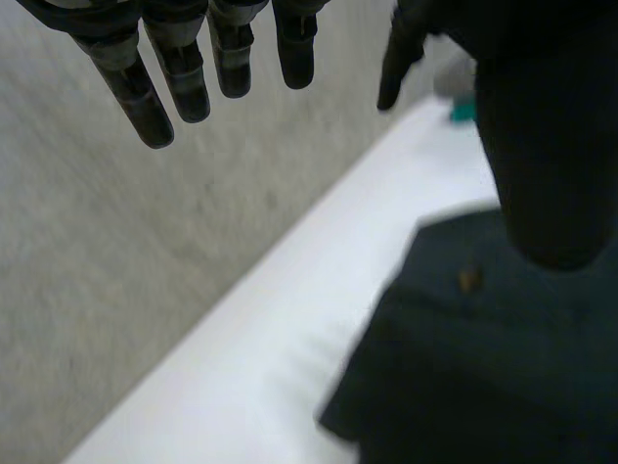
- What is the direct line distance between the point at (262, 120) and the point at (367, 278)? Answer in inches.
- 16.6 inches
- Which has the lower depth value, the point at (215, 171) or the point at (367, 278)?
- the point at (367, 278)
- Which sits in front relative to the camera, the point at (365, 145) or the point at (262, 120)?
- the point at (262, 120)
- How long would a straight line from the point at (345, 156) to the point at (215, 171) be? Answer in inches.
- 11.3 inches
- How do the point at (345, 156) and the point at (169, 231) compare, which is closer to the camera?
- the point at (169, 231)
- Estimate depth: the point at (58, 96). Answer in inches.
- 22.3 inches
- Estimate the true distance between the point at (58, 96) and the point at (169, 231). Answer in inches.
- 10.1 inches
